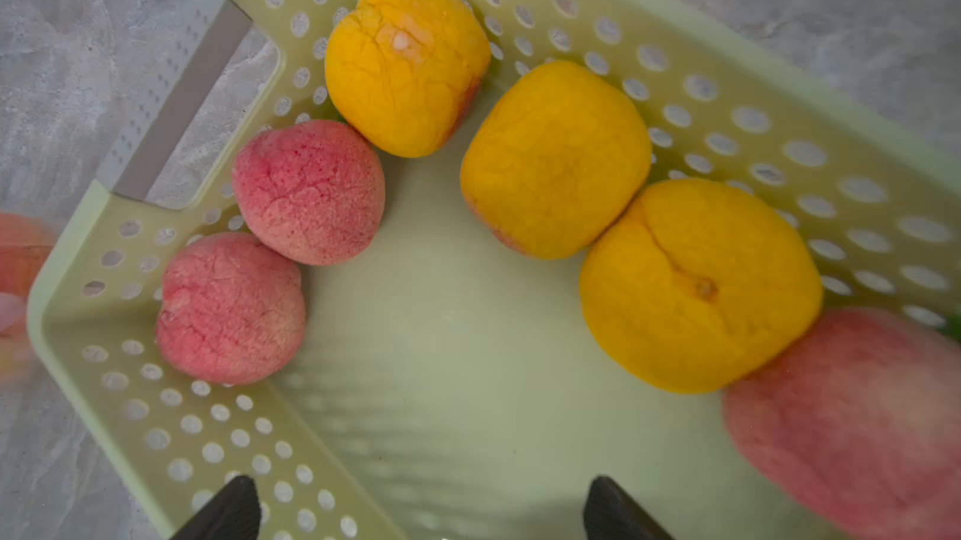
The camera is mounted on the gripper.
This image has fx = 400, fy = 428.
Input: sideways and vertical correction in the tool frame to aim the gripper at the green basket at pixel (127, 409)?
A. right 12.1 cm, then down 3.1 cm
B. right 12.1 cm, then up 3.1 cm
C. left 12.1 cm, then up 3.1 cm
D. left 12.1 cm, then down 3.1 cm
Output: D
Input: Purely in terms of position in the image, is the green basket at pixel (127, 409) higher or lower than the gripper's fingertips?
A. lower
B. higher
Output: B
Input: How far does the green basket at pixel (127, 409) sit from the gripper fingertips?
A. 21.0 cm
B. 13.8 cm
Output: B
